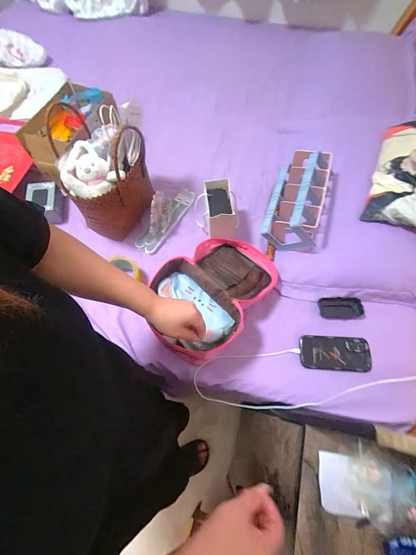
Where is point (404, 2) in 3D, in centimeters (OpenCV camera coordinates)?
(82.2, -114.8, 109.1)

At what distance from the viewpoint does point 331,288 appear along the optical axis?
0.709m

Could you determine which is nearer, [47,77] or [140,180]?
[140,180]

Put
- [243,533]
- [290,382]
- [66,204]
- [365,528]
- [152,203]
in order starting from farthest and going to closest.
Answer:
[66,204]
[152,203]
[290,382]
[365,528]
[243,533]

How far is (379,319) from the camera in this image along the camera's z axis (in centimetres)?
71.8

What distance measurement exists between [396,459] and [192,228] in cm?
70.0

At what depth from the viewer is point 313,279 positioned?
0.722 m

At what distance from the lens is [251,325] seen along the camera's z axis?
27.01 inches

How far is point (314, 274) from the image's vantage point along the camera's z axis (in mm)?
724

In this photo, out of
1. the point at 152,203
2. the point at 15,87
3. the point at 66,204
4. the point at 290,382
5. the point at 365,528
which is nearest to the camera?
the point at 365,528

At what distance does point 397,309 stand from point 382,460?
17.58 inches

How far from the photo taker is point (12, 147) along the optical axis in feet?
2.900

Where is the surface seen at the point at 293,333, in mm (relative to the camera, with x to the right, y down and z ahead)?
(227, 148, 689)

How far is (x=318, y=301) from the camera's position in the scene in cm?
71.4

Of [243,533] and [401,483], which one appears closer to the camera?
[243,533]

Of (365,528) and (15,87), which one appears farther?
(15,87)

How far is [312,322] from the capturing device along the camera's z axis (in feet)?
2.299

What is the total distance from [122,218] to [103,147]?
18.8 cm

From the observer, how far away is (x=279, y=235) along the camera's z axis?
0.738 metres

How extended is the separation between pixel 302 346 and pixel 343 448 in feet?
0.946

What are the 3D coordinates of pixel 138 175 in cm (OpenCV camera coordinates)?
(-19.5, -28.6, 73.1)

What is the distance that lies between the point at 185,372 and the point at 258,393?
189 millimetres

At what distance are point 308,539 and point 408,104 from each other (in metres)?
1.498
